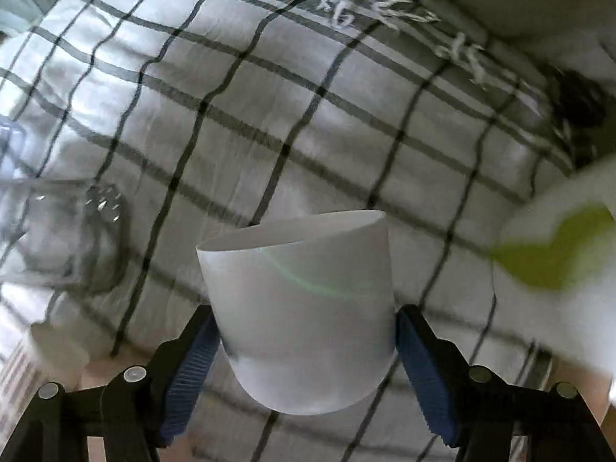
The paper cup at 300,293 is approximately fifty-six millimetres in width.
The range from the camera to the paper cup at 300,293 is eighty-three millimetres.
